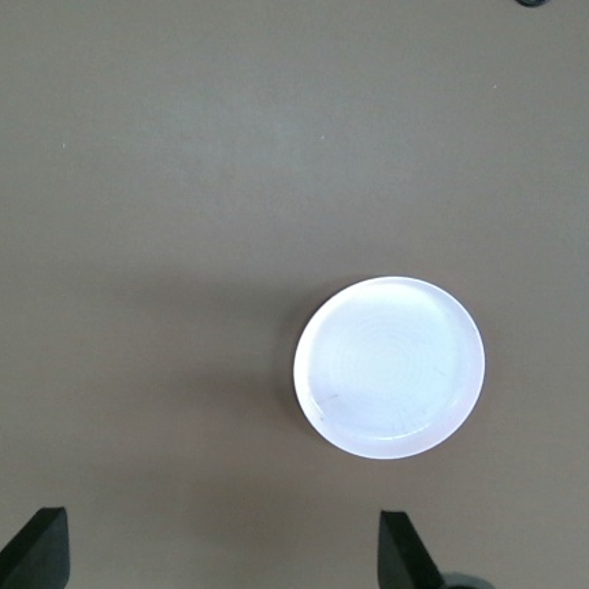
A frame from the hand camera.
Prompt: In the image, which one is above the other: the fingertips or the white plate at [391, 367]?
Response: The white plate at [391, 367]

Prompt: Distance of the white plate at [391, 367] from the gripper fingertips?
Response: Approx. 0.397 m

